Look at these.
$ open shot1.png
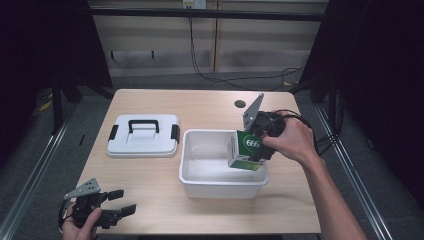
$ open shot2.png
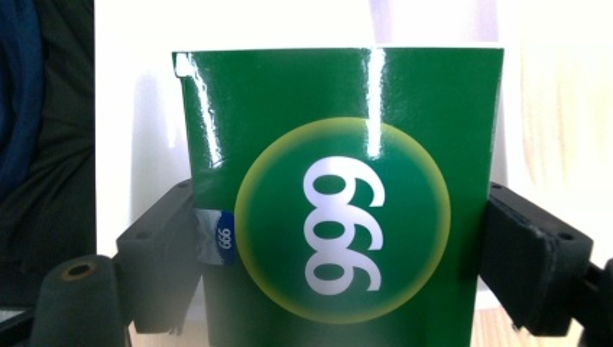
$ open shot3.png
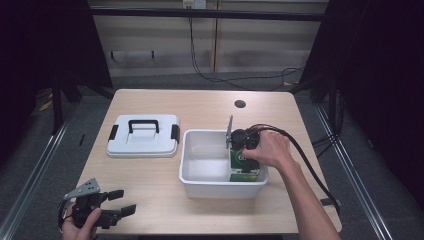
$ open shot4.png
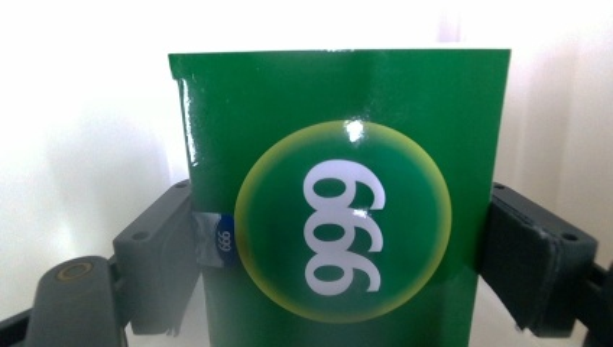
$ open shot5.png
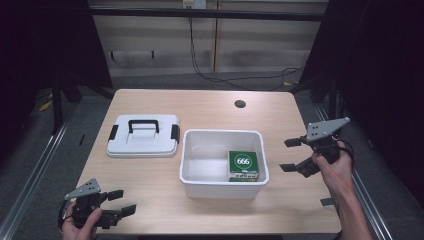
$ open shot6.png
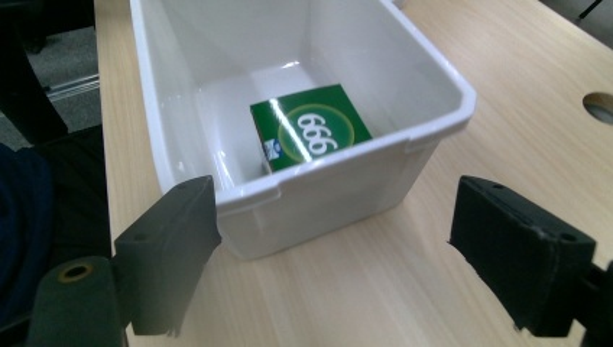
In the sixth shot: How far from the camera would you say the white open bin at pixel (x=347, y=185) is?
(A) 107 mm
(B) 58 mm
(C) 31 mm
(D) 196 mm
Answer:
(D)
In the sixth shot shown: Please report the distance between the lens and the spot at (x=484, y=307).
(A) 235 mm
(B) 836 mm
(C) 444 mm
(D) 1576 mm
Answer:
(A)
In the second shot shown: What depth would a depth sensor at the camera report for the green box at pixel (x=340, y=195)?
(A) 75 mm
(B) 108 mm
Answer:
(A)
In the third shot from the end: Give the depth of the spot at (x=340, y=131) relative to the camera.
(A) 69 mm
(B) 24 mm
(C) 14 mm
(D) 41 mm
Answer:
(A)
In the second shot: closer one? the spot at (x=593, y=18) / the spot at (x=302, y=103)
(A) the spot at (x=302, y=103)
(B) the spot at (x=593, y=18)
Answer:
(A)
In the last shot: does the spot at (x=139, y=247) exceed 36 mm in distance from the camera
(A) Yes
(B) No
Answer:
(A)
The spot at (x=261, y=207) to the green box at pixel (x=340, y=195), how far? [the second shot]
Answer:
19 mm.
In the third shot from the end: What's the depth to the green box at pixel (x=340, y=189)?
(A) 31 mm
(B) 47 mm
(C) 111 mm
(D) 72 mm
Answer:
(D)
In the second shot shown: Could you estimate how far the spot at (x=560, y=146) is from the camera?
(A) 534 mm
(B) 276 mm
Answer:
(B)
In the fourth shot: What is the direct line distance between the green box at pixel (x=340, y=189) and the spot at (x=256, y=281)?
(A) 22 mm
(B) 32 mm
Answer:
(B)
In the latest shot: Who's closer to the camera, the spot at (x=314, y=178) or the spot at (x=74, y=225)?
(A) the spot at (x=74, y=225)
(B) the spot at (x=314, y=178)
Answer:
(B)
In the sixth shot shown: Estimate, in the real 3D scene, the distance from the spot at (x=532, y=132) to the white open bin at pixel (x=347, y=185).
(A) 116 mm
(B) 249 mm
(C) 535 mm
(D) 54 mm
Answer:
(B)
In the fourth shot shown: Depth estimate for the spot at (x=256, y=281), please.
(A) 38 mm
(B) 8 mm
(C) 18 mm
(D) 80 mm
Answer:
(D)
